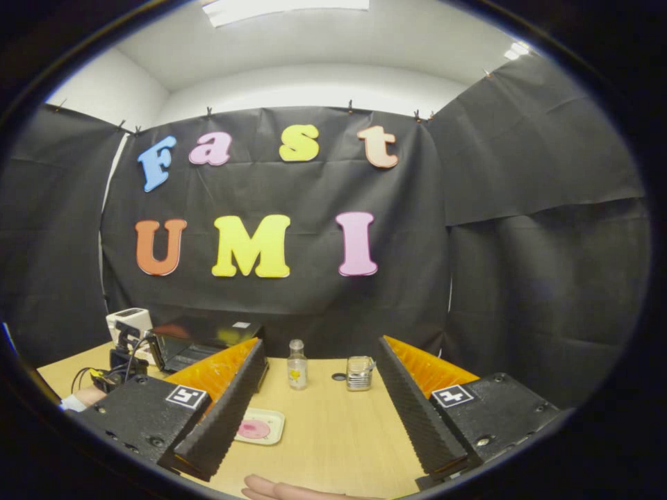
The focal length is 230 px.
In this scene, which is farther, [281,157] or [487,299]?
[281,157]

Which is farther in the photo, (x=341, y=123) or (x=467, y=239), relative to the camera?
(x=341, y=123)

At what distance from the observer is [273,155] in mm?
997

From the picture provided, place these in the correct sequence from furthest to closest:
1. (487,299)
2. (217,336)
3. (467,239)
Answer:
(467,239) > (487,299) > (217,336)

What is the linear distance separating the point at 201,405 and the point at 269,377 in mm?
734

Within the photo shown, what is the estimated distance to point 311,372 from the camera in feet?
2.279

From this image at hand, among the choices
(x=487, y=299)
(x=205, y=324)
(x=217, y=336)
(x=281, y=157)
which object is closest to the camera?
(x=217, y=336)

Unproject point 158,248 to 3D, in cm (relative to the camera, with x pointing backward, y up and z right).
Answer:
(-86.4, 1.6, -87.1)

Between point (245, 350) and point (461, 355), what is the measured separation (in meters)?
1.082

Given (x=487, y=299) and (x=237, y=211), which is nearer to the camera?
(x=487, y=299)

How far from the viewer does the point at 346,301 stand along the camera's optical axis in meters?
0.987

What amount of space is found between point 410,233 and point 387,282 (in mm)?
287

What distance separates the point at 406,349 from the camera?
0.126 meters

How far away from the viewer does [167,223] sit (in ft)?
2.886

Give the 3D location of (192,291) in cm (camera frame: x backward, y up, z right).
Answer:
(-88.9, -22.1, -66.1)

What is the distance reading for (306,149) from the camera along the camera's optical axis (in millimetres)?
1033

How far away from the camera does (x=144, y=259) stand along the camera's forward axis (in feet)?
2.750

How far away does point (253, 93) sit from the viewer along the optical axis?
1.010 m

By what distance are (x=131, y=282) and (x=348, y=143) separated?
1.444 metres

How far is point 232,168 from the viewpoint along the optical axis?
959 mm

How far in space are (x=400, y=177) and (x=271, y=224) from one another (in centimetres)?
68.6

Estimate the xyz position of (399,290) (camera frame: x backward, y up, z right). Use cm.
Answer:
(-101.9, -21.7, 31.9)

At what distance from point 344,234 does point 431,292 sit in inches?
21.16
